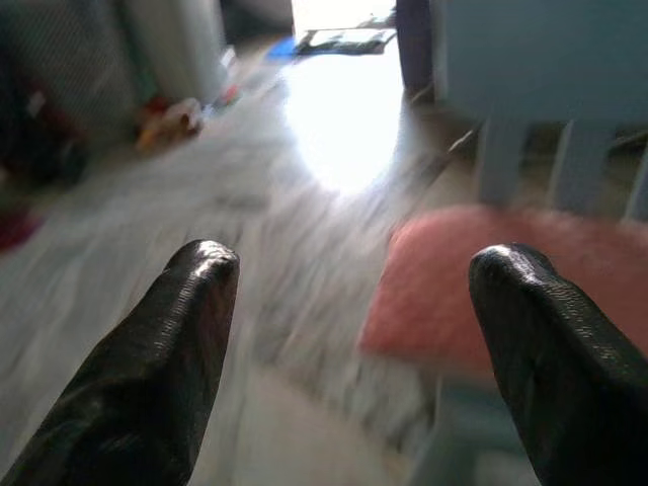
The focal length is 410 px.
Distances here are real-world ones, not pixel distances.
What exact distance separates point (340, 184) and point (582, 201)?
80.2 centimetres

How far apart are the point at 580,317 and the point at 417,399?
0.760 metres

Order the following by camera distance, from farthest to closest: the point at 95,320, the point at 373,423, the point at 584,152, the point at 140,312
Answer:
the point at 95,320
the point at 373,423
the point at 584,152
the point at 140,312

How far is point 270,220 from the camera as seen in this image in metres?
1.146

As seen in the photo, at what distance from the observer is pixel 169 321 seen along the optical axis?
2.59 inches

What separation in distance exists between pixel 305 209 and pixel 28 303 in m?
0.718

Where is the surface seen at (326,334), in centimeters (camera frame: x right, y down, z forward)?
(-0.6, 18.5, 86.0)

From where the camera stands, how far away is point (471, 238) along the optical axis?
1.517ft

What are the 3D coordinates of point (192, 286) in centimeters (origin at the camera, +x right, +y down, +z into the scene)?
(-2.5, 0.7, 7.6)

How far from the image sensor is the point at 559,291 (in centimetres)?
7.3

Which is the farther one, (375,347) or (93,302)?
(93,302)

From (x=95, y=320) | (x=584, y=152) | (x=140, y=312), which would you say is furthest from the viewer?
(x=95, y=320)

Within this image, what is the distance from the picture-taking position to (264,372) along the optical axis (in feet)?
2.681

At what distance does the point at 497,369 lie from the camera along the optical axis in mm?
90

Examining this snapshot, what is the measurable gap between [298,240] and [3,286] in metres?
0.748

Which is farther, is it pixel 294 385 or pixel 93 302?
pixel 93 302

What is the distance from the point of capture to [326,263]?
1.000 meters

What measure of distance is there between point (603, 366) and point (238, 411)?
2.623 feet

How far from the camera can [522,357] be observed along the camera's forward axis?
0.253 feet

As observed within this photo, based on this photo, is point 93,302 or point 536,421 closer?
point 536,421

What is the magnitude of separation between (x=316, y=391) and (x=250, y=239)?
1.513 feet

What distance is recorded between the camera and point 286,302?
92.3 centimetres

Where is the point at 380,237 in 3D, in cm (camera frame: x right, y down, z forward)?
(13.0, -2.0, 105.4)
